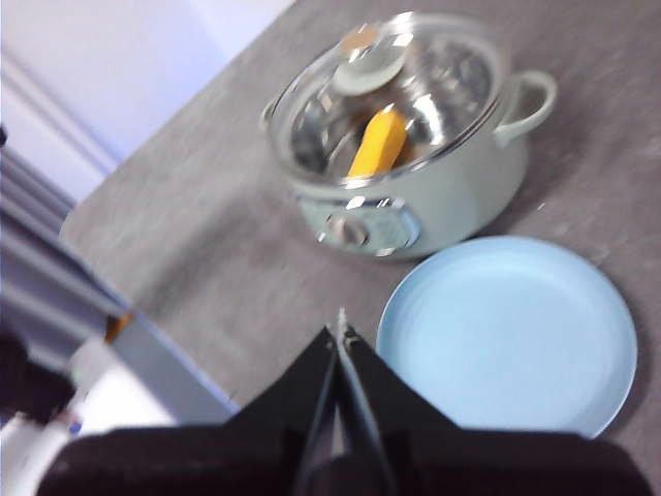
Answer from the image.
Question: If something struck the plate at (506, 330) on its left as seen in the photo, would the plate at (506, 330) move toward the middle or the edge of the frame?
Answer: The edge.

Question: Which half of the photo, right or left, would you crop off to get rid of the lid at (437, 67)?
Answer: Right.

